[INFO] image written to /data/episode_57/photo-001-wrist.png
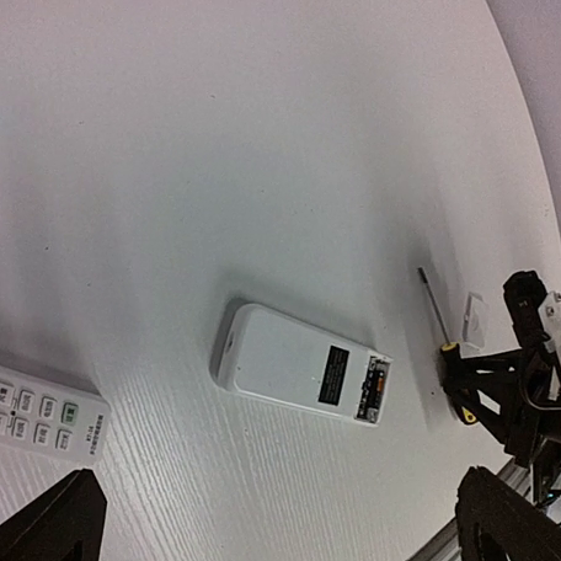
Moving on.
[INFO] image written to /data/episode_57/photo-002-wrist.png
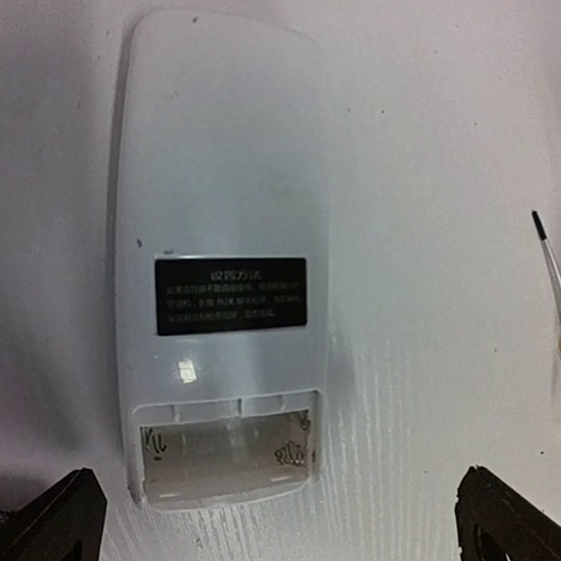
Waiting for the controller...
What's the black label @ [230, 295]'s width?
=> 1.7 centimetres.
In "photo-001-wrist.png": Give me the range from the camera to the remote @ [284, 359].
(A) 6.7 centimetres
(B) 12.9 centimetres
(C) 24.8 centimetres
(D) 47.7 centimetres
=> C
